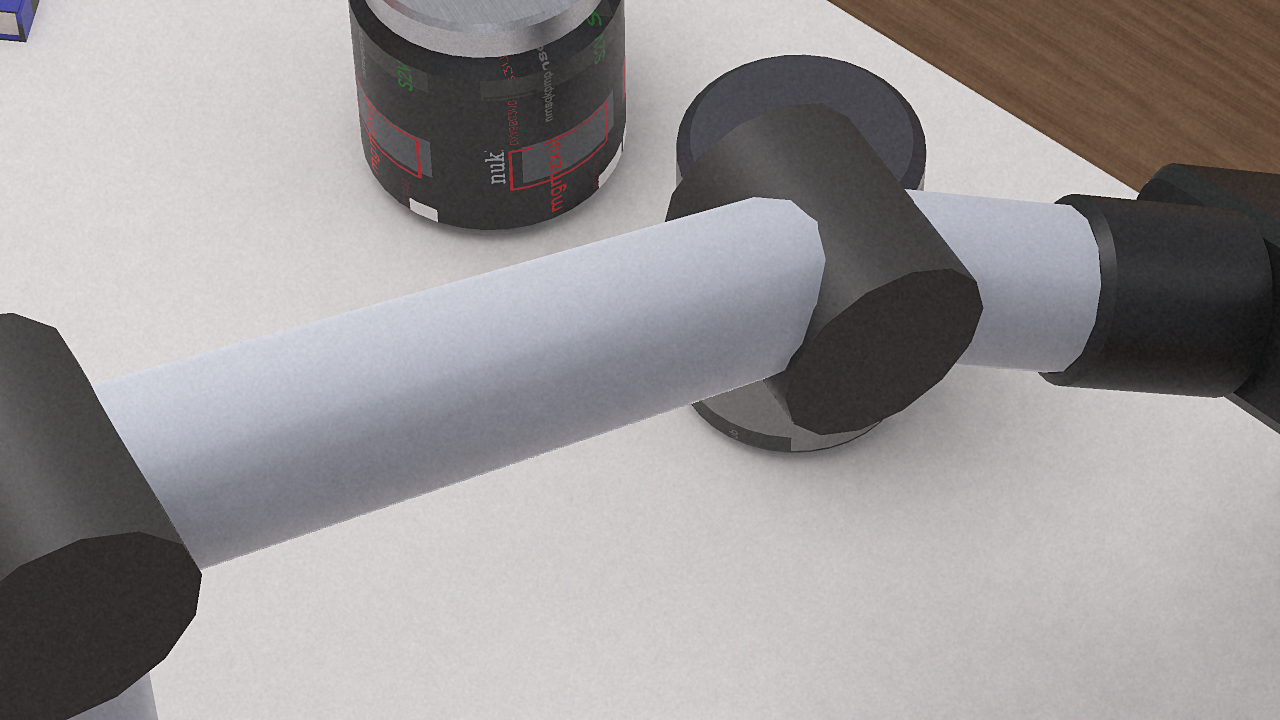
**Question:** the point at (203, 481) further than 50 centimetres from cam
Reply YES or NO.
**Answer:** YES

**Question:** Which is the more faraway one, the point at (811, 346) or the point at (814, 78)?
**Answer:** point at (814, 78)

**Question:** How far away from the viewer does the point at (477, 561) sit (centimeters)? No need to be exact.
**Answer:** 117

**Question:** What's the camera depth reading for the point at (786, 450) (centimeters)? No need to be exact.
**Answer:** 119

